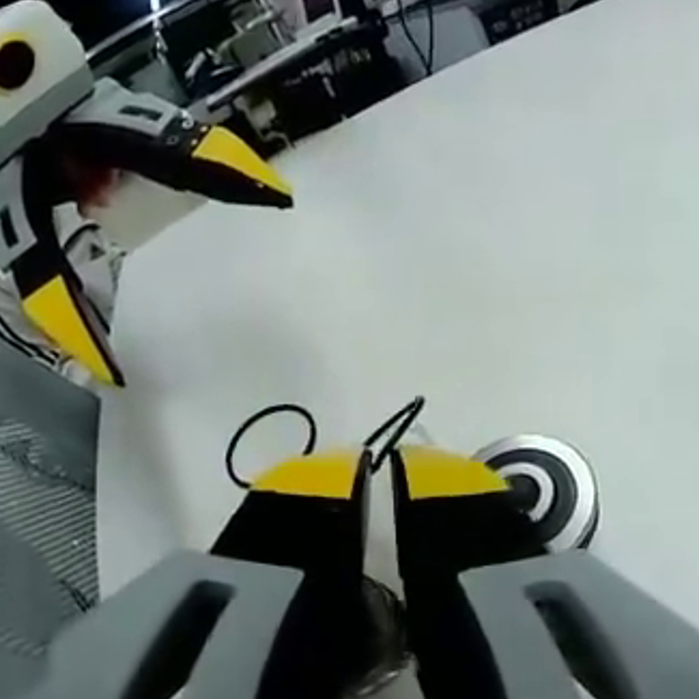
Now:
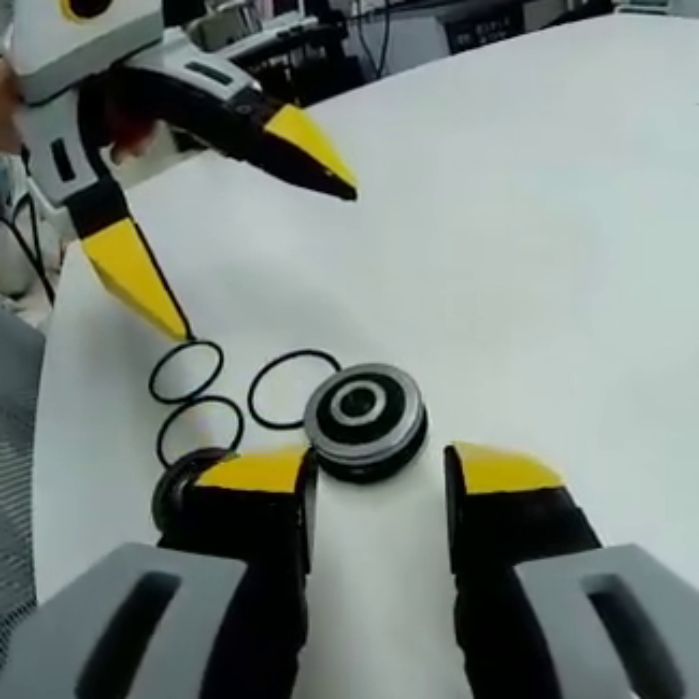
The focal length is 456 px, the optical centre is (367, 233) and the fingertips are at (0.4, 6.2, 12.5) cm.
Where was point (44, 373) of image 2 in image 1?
[99, 439]
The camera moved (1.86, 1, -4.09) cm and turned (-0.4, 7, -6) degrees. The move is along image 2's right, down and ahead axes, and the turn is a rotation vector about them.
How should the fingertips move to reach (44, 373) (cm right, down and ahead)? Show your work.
Match in image 1: (99, 439)
Lens distortion: too large to triangulate
Estimated depth ≈ 23.7 cm
Right of the camera ≈ -21.5 cm
Down from the camera ≈ 9.3 cm
From the fingertips = (right, down, depth) − fingertips = (-21.5, 9.3, 23.7) − (0.4, 6.2, 12.5) = (-21.9, 3.1, 11.2) cm
Between the fingers? no
